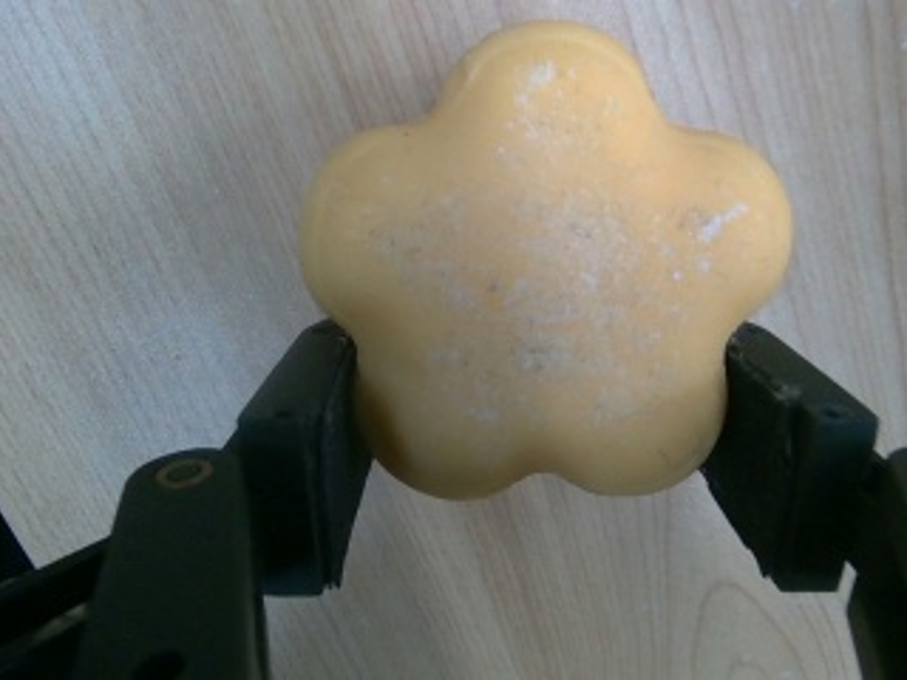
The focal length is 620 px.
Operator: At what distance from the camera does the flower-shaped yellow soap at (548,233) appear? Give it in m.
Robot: Looks like 0.067 metres.
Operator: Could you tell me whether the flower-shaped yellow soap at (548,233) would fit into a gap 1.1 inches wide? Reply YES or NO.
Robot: NO.
